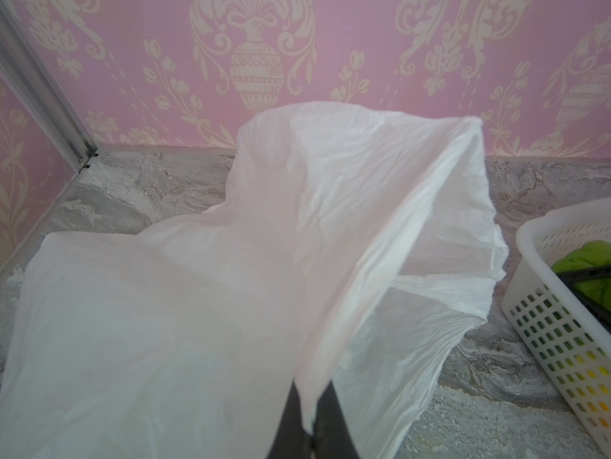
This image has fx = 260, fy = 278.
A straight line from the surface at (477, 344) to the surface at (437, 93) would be 14.0 inches long.
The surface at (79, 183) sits 15.8 inches from the camera.
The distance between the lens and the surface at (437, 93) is 16.4 inches.
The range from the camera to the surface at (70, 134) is 17.3 inches.
